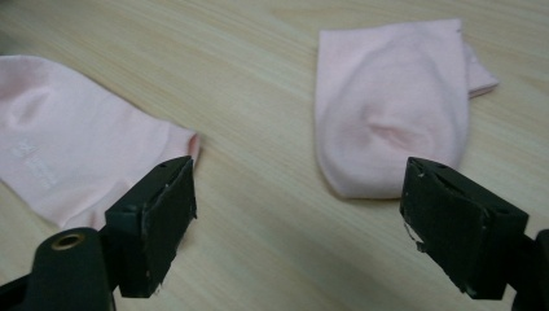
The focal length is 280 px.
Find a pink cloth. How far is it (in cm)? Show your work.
Pixel: (83, 144)
Endpoints: (43, 216), (106, 91)
Size in the image = sqrt((106 - 43)^2 + (216 - 91)^2) = 140 px
True size ≈ 8.5 cm
Distance from the camera = focal length * true size / size in the image = 280 * 8.5 / 140 = 17.0 cm
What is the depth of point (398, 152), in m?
0.139
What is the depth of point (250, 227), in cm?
14.2
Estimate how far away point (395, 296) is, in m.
0.120
